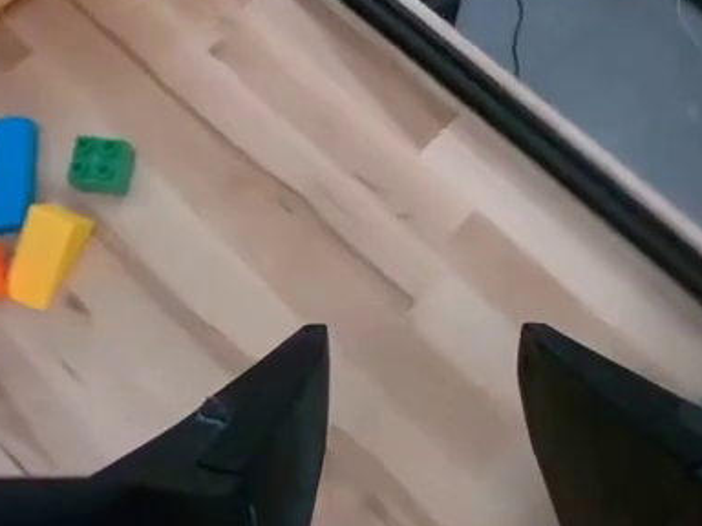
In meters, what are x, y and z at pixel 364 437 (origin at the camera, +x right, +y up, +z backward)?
(0.009, -0.104, -0.357)

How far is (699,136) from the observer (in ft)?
4.36

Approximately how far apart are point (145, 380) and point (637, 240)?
32.4cm

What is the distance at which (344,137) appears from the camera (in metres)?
0.41

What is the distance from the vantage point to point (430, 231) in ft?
1.28

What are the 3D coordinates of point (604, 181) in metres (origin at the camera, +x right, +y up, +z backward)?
(0.168, 0.054, -0.385)

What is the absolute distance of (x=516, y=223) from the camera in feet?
1.28

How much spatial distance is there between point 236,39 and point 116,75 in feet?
0.29

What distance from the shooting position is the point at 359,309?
377mm

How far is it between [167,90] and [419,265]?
0.701 feet

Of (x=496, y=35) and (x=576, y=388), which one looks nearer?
(x=576, y=388)

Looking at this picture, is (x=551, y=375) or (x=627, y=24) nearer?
(x=551, y=375)

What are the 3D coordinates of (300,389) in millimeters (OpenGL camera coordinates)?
(-6, -17, -79)

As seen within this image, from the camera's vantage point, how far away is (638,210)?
14.94 inches

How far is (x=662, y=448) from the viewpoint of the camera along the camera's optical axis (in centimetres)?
6.2

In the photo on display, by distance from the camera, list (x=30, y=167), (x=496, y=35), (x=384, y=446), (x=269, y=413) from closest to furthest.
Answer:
(x=269, y=413)
(x=384, y=446)
(x=30, y=167)
(x=496, y=35)

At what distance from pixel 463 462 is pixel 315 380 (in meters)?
0.29

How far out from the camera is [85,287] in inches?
15.03

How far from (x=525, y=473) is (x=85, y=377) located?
271 mm

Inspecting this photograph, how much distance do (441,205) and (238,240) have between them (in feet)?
0.44

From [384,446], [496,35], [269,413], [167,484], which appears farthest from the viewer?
[496,35]

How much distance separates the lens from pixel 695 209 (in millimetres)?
1282

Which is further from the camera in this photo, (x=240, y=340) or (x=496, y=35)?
(x=496, y=35)
